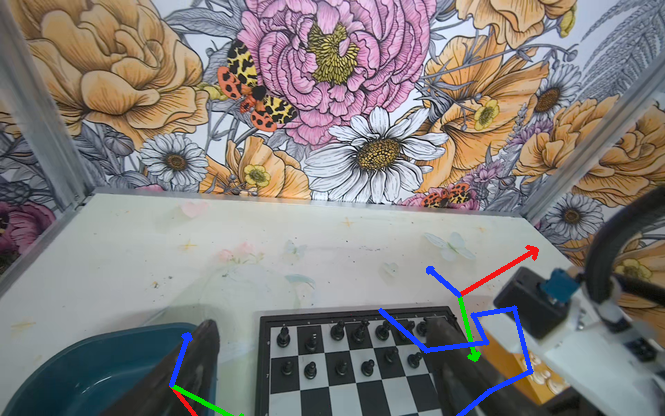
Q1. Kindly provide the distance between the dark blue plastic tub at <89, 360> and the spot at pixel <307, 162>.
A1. 17.3 in

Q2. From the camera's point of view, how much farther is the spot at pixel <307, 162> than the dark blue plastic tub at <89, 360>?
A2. 11.7 in

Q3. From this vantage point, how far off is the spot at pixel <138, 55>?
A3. 15.2 in

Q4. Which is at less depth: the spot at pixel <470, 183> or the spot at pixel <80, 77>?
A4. The spot at pixel <80, 77>

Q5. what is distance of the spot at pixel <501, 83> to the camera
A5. 19.5 in

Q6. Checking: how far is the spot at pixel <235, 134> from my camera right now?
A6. 19.1 in

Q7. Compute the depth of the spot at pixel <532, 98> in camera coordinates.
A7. 20.7 in

